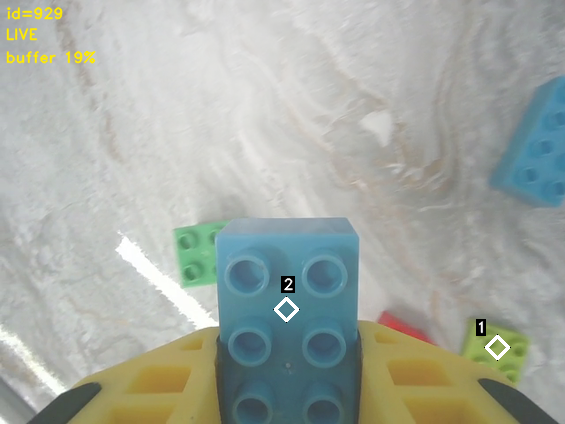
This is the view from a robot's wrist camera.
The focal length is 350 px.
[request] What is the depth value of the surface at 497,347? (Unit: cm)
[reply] Approximately 19.5 cm.
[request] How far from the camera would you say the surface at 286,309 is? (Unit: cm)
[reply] Approximately 7.8 cm.
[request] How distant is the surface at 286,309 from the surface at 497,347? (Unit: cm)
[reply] Approximately 17.8 cm.
